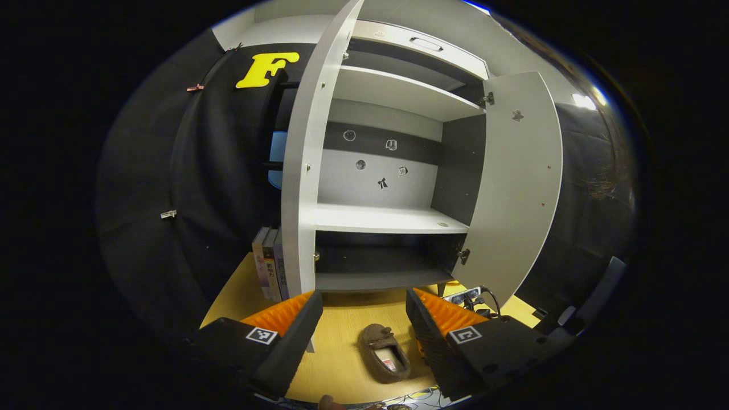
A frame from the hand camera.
Between point (417, 164) and point (412, 296), the one that comes first in depth is point (412, 296).
The Euclidean distance from point (412, 127) to point (262, 264) measures 76.1 cm.
Measured point to point, point (365, 114) and point (412, 296) are 68.2 cm apart.
Seen from the camera, point (365, 114) lies further off than point (262, 264) by about 17.6 cm.
The z-distance from the camera to point (417, 213) is 64.0 cm.
